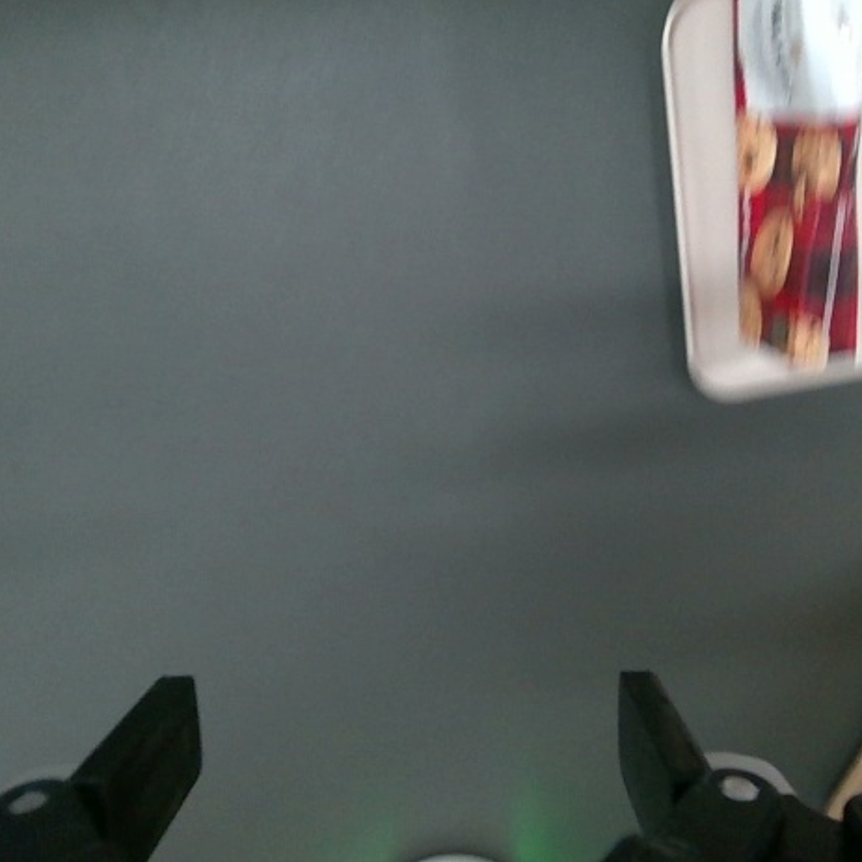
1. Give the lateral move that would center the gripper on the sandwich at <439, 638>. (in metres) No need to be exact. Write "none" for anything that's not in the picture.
none
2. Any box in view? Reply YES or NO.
YES.
